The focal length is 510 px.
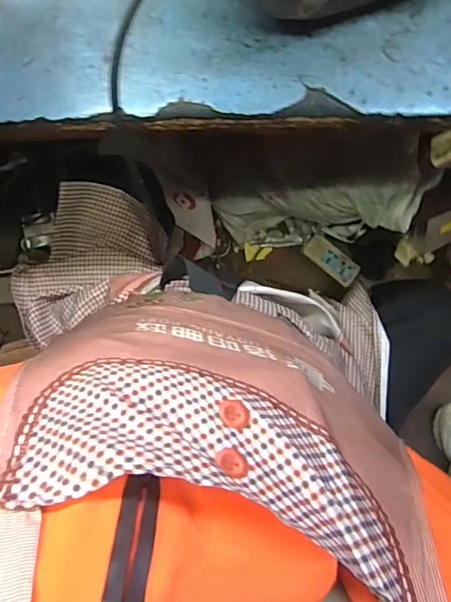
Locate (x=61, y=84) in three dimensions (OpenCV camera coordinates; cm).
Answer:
(-13.3, -17.5, 41.2)

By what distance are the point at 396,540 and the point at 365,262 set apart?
106.4 centimetres

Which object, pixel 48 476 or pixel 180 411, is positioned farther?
pixel 180 411

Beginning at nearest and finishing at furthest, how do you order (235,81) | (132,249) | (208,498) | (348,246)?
1. (208,498)
2. (235,81)
3. (132,249)
4. (348,246)

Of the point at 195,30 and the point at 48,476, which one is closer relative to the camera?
the point at 48,476

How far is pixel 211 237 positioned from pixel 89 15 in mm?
783

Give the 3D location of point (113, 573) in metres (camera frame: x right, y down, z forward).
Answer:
(-0.042, 0.102, 0.184)

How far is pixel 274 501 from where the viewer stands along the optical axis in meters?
0.23

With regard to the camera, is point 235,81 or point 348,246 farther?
point 348,246

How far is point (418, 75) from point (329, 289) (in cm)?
84.5

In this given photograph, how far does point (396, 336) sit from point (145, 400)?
0.54 metres

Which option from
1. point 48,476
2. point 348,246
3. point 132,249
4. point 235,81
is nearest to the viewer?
point 48,476

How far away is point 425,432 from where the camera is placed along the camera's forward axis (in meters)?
1.23

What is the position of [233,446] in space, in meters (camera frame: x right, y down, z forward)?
(0.004, 0.073, 0.253)

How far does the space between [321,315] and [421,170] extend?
17.43 inches

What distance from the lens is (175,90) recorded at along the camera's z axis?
0.42 m

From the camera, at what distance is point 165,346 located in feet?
1.08

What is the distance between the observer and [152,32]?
16.63 inches

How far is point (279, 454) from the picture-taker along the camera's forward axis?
0.844 feet

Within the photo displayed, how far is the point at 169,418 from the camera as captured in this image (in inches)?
10.04

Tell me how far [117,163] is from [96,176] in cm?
6.0

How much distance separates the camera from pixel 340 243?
4.122 ft

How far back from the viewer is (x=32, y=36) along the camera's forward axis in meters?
0.41
